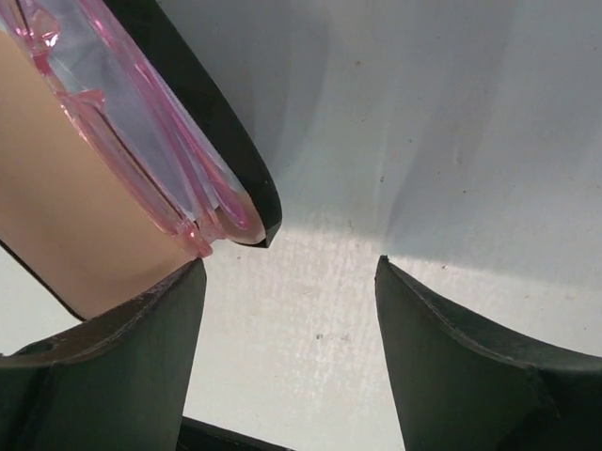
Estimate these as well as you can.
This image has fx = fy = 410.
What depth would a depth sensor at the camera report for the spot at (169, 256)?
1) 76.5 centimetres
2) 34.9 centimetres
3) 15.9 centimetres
3) 15.9 centimetres
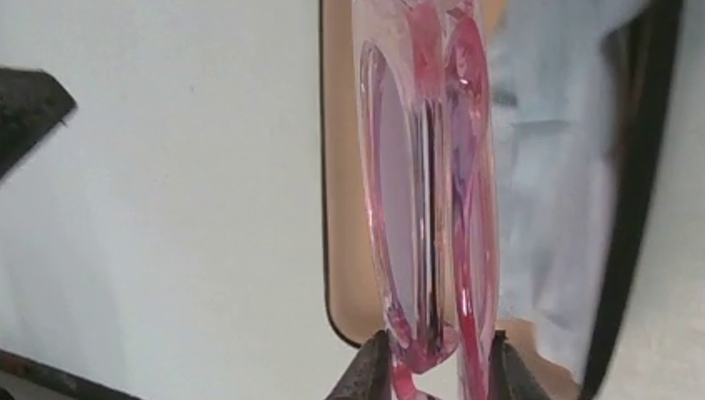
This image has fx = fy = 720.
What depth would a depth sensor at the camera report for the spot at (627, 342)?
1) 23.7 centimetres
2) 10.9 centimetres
1) 23.7 centimetres
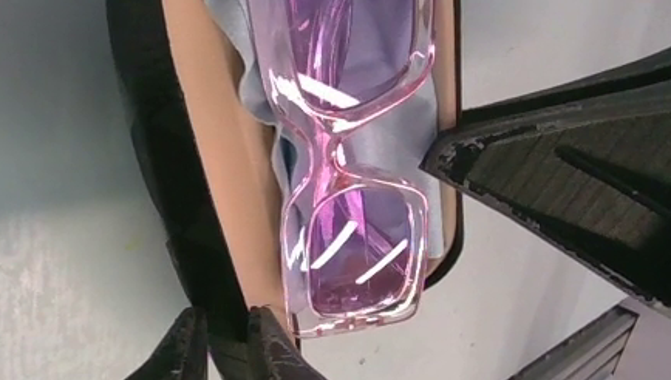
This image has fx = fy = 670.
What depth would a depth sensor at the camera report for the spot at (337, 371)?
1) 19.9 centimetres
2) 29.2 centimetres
2) 29.2 centimetres
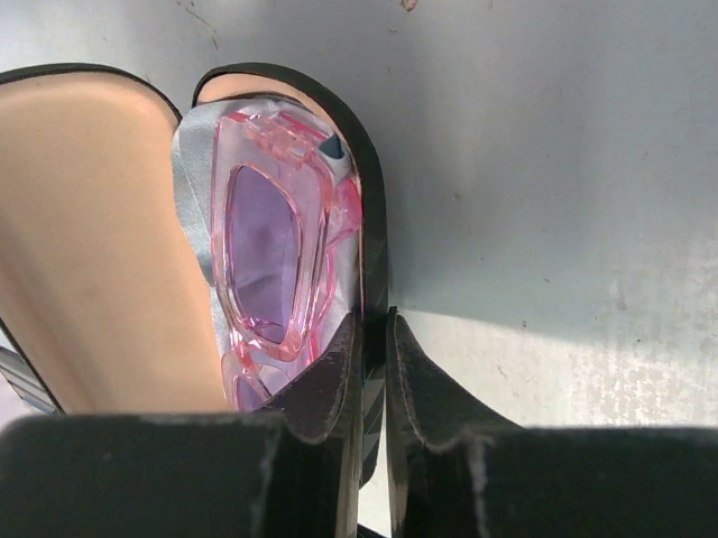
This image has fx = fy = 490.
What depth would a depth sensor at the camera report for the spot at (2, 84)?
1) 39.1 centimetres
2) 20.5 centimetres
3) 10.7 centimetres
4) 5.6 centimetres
3) 10.7 centimetres
